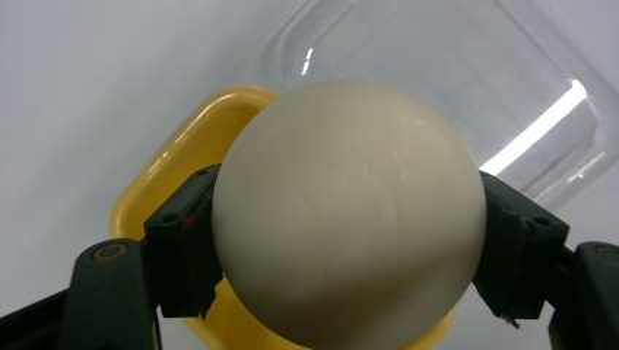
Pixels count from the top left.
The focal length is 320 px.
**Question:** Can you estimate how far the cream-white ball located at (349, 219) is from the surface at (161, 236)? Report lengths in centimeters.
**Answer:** 4.1

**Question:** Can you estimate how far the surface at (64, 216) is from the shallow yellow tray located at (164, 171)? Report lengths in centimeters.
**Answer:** 9.2

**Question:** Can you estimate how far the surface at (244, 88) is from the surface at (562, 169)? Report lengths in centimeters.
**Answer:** 14.8

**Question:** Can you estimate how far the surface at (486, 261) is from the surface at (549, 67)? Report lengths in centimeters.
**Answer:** 11.4

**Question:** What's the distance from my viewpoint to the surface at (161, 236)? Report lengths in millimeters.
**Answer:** 68

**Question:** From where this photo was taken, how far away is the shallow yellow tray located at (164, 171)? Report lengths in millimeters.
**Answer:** 130

